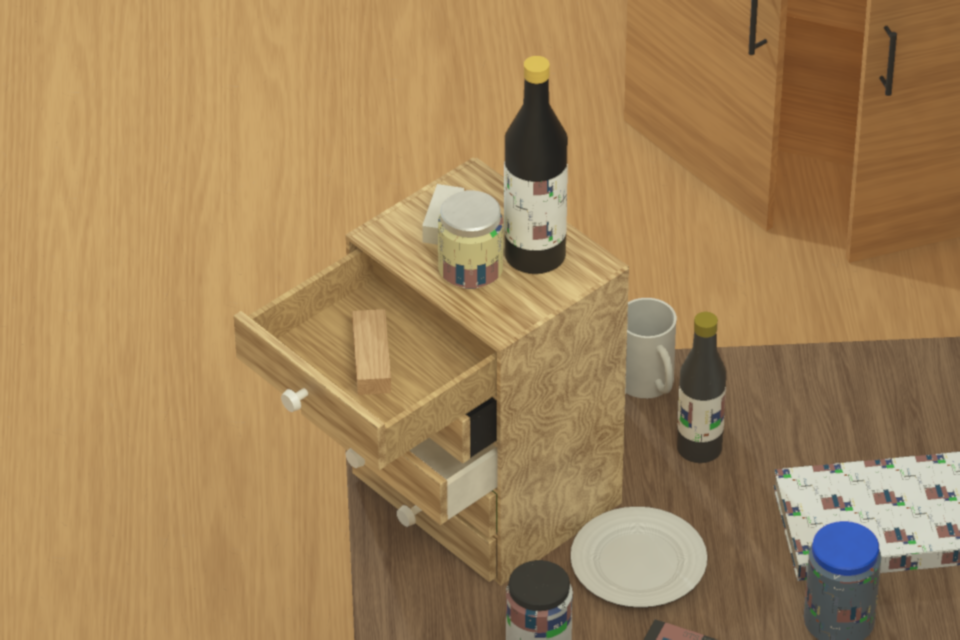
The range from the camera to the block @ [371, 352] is 4.62 m.
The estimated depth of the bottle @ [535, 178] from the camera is 4.53 m.
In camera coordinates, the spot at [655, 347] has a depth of 5.01 m.
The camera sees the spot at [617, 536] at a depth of 4.88 m.
